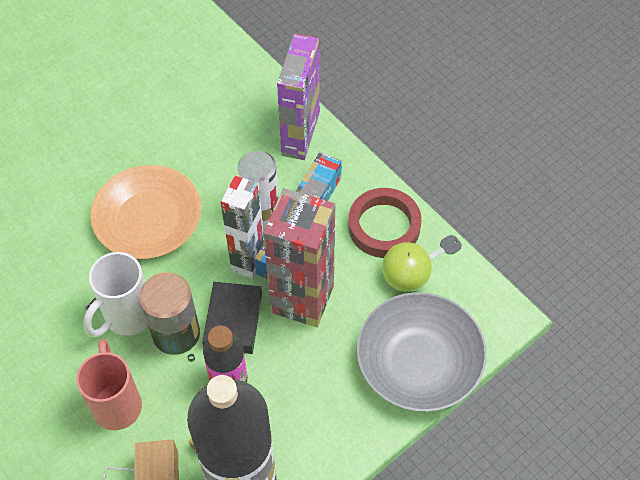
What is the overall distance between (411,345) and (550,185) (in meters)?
1.34

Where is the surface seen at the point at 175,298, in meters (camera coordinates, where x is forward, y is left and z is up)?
(1.312, 0.184, -0.075)

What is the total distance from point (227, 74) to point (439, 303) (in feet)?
1.74

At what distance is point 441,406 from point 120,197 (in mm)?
566

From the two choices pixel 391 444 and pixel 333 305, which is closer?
pixel 391 444

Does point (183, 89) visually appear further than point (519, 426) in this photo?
No

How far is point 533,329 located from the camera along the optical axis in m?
1.42

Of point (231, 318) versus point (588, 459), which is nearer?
point (231, 318)

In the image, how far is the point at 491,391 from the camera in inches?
92.45

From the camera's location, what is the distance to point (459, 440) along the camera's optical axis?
2.29 meters

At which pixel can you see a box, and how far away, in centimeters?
[235,311], 141.0 centimeters

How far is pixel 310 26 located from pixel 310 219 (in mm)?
1748

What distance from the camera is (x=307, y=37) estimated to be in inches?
57.61

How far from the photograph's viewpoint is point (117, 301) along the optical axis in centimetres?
133.1

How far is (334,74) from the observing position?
2.82 meters

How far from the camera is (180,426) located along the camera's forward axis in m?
1.35

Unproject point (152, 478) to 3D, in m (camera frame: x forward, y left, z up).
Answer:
(1.268, 0.206, -0.294)

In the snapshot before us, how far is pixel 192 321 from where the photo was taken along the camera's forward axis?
135.6 cm

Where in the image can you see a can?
[170,313]
